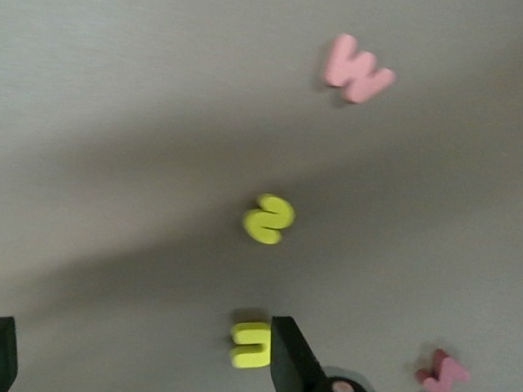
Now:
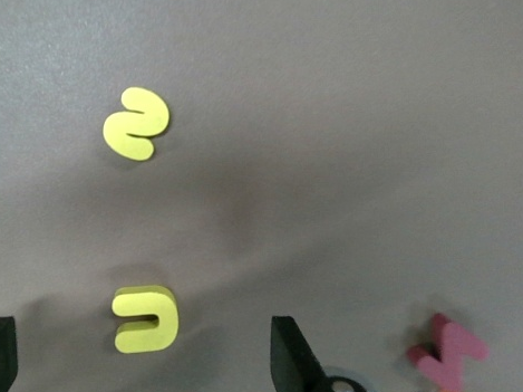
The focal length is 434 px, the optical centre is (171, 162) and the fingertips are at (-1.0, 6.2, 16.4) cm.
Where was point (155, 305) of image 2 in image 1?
[262, 338]
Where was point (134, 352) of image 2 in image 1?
[244, 367]
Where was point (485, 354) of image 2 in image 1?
[469, 378]
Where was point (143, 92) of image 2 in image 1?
[278, 200]
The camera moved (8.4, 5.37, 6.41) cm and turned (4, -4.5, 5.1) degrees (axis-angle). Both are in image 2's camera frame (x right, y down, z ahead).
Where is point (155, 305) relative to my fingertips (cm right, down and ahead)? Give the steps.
Same point in image 1: (262, 338)
Lens distortion: small
With the camera's turn undone = (262, 338) rotated by (-4, 4.5, -5.1) degrees = (319, 368)
Shift in x = 319 − 155 = 164 px
Pixels from centre = 319 − 171 = 148 px
Depth = (focal length × move right − pixels from centre × move ahead) / shift = (434 × 8.4 − 148 × 6.41) / 164 = (3645.6 − 948.68) / 164 = 2696.92 / 164 = 16.4 cm
Right of the camera = (x − centre x) × depth / focal length = (155 − 171) × 16.4 / 434 = -0.6 cm
Down from the camera = (y − centre y) × depth / focal length = (305 − 162) × 16.4 / 434 = 5.4 cm
From the fingertips = (right, down, depth) − fingertips = (-0.6, 5.4, 16.4) − (-1.0, 6.2, 16.4) = (0.4, -0.8, 0.0) cm
Would the fingertips close on that exact spot? yes
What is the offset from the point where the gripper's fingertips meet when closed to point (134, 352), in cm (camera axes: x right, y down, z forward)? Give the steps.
Same point in image 1: (244, 367)
Lens distortion: small
With the camera's turn undone = (244, 367) rotated by (-4, 4.5, -5.1) degrees = (303, 400)
Shift in x = 303 − 134 = 169 px
Pixels from centre = 303 − 171 = 132 px
Depth = (focal length × move right − pixels from centre × move ahead) / shift = (434 × 8.4 − 132 × 6.41) / 169 = (3645.6 − 846.12) / 169 = 2799.48 / 169 = 16.6 cm
Right of the camera = (x − centre x) × depth / focal length = (134 − 171) × 16.6 / 434 = -1.4 cm
Down from the camera = (y − centre y) × depth / focal length = (352 − 162) × 16.6 / 434 = 7.3 cm
From the fingertips = (right, down, depth) − fingertips = (-1.4, 7.3, 16.6) − (-1.0, 6.2, 16.4) = (-0.4, 1.1, 0.2) cm
Would the fingertips close on that exact spot? maybe
